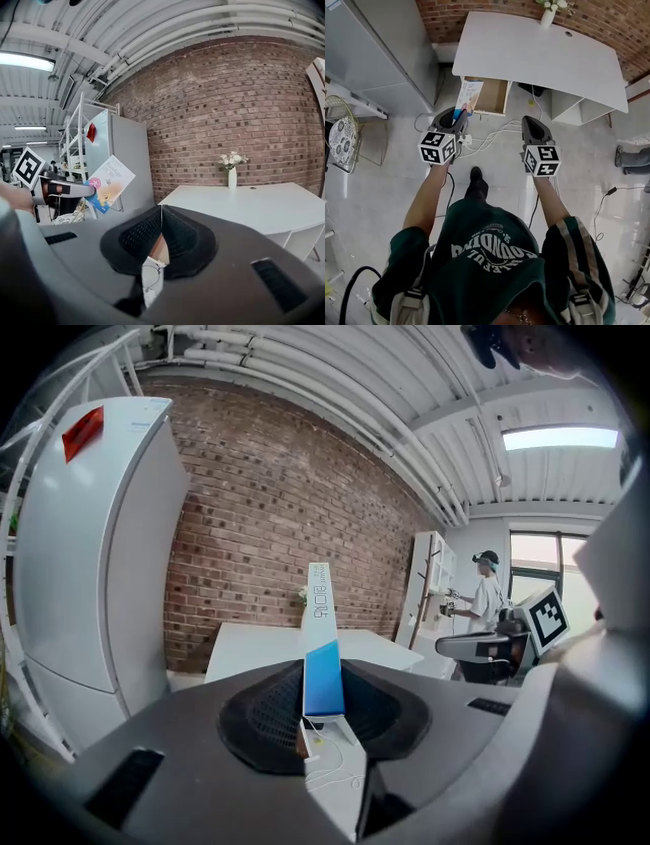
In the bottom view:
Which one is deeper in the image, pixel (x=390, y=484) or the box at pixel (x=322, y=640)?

pixel (x=390, y=484)

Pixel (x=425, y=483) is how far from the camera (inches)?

58.0

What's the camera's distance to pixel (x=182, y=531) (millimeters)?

652

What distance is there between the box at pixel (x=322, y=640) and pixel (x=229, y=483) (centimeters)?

106.0

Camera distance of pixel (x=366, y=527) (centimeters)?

127.2

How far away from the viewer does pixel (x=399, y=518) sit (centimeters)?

149.6

